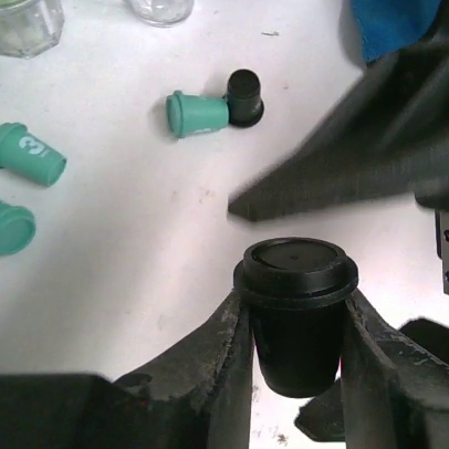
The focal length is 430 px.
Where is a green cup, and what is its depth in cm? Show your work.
Pixel: (17, 150)
Edge pixels: (20, 173), (33, 137)
Apparent span = √((33 - 20)² + (173 - 137)²) = 38 px
Real span ≈ 2.7 cm
Distance from the camera = focal length × real span / apparent span = 430 × 2.7 / 38 = 30.6 cm
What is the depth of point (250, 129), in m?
0.364
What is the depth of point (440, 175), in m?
0.098
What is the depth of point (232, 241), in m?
0.333
